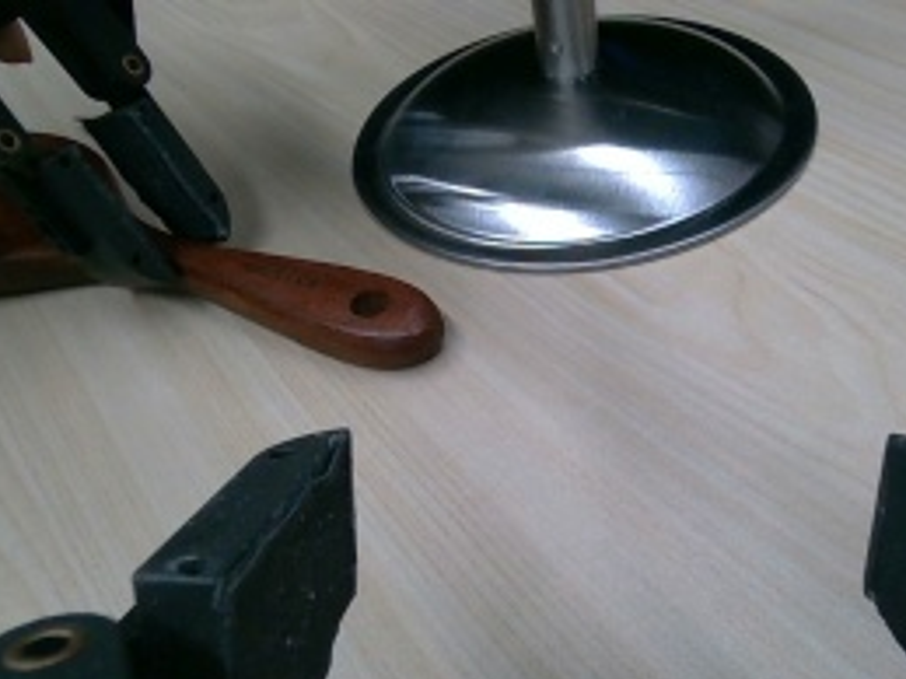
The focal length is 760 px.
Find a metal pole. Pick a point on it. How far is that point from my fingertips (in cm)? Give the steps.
Where the fingertips would meet: pixel (597, 464), depth: about 11.2 cm
Metal pole: pixel (568, 61), depth: about 22.8 cm
Forward = object depth - fingertip depth = 22.8 - 11.2 = 11.6 cm
Right of the fingertips: about 0.0 cm
Down from the fingertips: about -11.4 cm
Total distance = sqrt(forward^2 + right^2 + down^2) = sqrt(11.6^2 + 0.0^2 + (-11.4)^2) = 16.3 cm
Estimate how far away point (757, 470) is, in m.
0.158
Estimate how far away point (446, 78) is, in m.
0.260
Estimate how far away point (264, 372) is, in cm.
19.3
